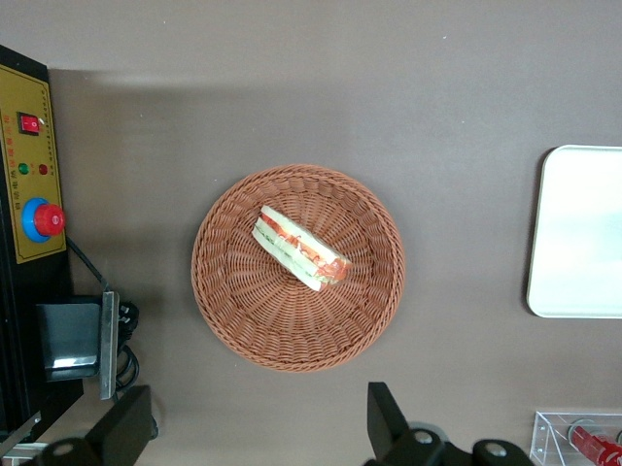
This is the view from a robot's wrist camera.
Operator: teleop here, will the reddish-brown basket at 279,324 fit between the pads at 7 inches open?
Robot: no
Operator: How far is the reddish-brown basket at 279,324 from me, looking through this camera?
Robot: About 0.570 metres.
